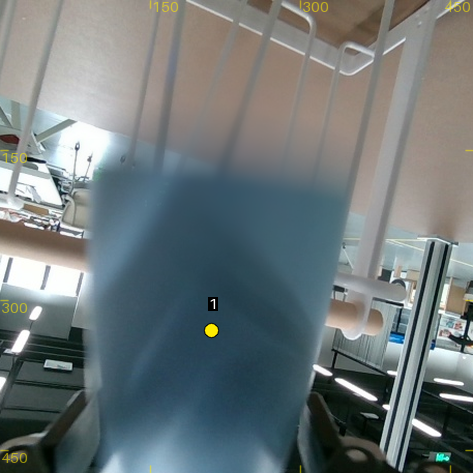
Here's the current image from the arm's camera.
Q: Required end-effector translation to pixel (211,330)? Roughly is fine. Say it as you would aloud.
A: one centimetre right, then four centimetres up, then five centimetres back
